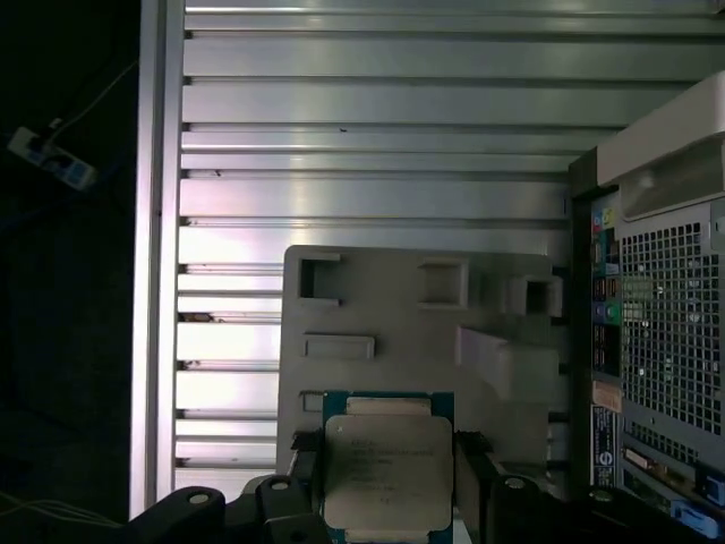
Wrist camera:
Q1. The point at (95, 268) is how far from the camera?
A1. roughly 1.182 m

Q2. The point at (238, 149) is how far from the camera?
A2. roughly 0.373 m

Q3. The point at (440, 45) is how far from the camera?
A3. roughly 0.375 m

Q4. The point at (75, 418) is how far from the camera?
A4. roughly 1.173 m

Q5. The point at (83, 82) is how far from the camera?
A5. roughly 1.205 m

